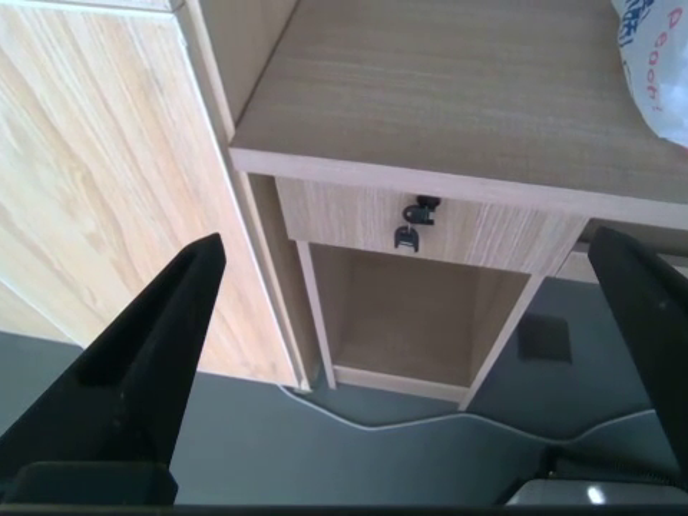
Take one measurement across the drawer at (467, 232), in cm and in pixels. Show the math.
Physical size ≈ 26.8 cm
Edge pixels: (283, 206), (571, 247)
Size in the image = sqrt((571 - 283)^2 + (247 - 206)^2) = 291 px
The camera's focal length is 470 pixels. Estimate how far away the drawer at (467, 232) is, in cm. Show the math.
Depth = focal length * physical size / size in the image = 470 * 26.8 / 291 = 43.3 cm
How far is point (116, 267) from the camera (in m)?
0.606
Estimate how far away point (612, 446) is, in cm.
87.0
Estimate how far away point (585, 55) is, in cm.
44.5
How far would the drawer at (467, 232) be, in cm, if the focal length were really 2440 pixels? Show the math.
Depth = focal length * physical size / size in the image = 2440 * 26.8 / 291 = 224.7 cm
